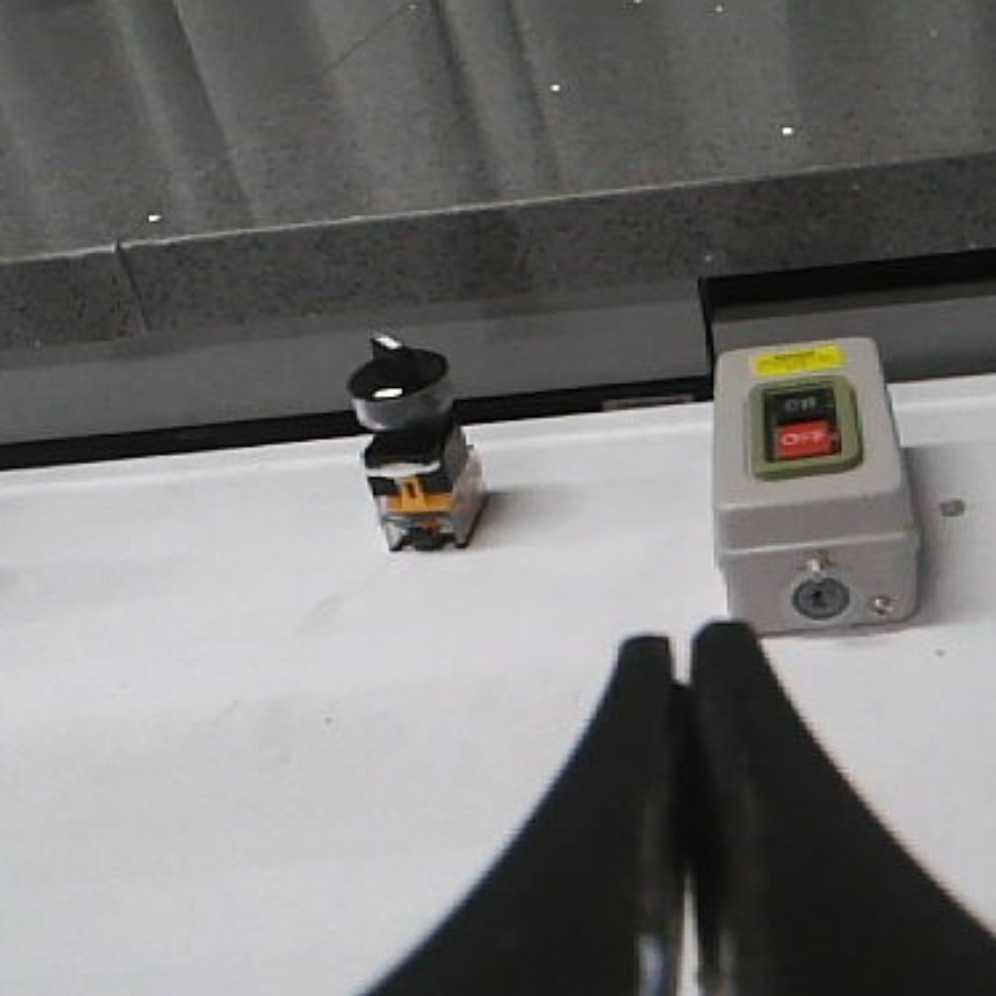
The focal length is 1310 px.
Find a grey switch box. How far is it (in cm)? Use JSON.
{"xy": [818, 541], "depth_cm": 37.5}
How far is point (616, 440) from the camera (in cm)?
51.7
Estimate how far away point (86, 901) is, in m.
0.342
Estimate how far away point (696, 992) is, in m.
0.093
